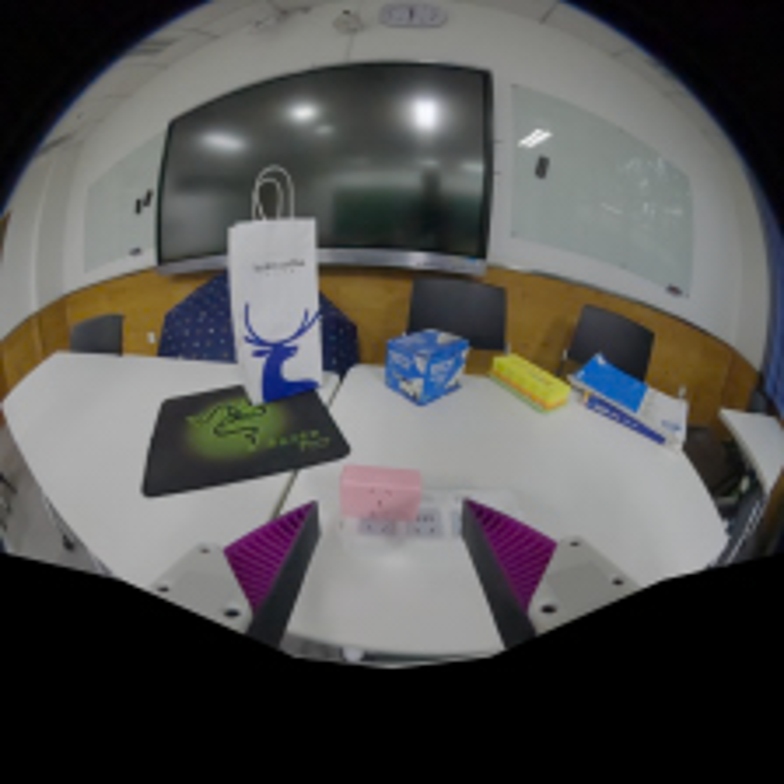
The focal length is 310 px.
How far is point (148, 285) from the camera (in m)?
1.471
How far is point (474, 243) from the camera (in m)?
1.239
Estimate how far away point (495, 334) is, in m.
1.266
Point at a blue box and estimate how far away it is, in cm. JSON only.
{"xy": [425, 365], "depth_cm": 46.5}
